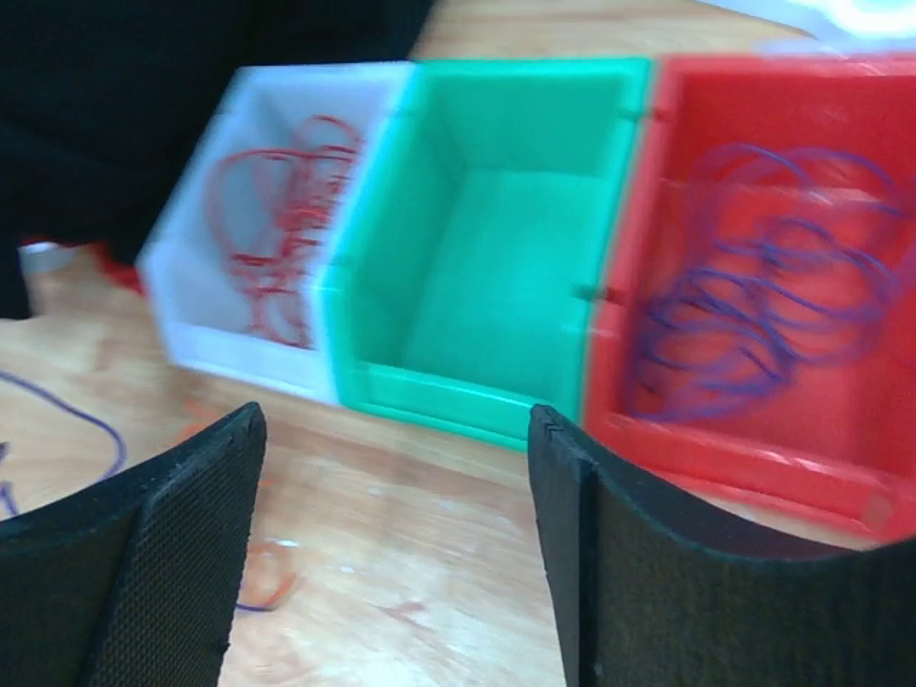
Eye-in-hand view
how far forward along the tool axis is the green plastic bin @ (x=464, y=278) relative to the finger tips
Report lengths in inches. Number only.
6.8
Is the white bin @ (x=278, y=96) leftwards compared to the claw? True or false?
True
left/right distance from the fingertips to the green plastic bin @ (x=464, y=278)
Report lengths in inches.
right: 1.2
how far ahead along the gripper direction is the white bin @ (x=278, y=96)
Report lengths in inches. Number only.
10.8
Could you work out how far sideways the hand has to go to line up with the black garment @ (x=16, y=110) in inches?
left: 7.9
